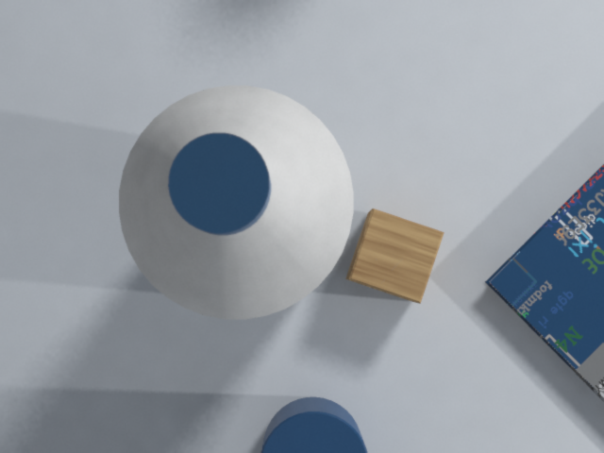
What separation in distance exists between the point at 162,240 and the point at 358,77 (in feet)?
0.971

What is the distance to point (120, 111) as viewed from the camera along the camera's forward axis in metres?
0.607

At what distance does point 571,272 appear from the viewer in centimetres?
58.8

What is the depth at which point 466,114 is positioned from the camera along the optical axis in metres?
0.607

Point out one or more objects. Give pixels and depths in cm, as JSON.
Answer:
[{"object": "block", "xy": [394, 256], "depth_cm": 56.0}]

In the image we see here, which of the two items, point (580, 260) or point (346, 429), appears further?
point (580, 260)

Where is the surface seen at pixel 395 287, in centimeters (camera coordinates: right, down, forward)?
(5.3, 3.4, 56.0)

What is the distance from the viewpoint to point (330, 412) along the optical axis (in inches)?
21.27

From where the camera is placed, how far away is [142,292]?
1.975 feet

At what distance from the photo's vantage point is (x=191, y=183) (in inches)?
11.54

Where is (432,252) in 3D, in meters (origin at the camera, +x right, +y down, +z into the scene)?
(0.074, 0.015, 0.561)

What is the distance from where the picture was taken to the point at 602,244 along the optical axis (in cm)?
58.9

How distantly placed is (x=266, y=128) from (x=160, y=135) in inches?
1.63

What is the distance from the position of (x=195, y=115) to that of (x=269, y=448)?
0.244 meters

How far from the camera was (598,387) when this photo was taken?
585 mm

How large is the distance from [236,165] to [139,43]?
339 millimetres

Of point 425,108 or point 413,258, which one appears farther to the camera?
point 425,108
